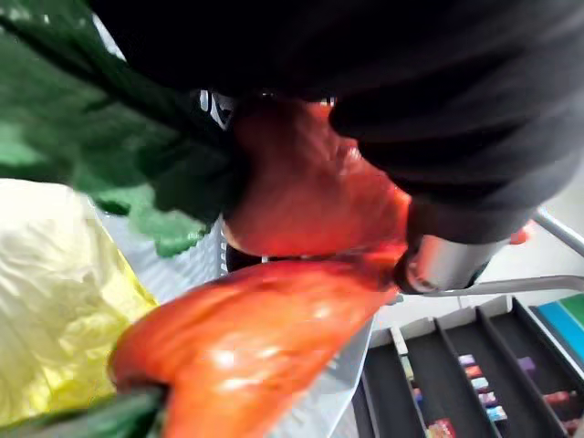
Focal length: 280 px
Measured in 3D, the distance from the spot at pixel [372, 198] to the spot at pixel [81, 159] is 0.086 m.
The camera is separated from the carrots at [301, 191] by 0.087 m.
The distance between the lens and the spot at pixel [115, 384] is 0.067 m.
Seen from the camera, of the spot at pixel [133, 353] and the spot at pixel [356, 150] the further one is the spot at pixel [356, 150].
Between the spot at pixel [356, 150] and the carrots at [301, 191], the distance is 0.022 m.
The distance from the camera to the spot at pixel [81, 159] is 0.074 m.
